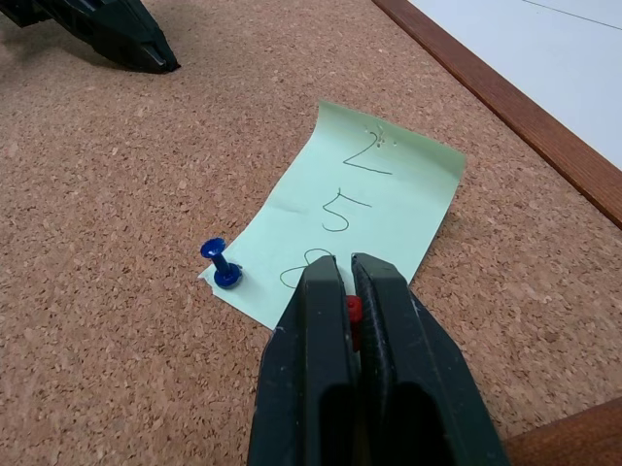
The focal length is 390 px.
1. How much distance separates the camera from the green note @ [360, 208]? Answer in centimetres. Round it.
12
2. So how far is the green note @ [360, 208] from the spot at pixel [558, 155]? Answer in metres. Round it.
0.08
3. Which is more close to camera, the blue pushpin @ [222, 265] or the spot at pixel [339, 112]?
blue pushpin @ [222, 265]
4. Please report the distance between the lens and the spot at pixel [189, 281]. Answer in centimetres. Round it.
11
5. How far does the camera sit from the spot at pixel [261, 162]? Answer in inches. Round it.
5
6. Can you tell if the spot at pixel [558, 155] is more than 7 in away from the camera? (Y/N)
N
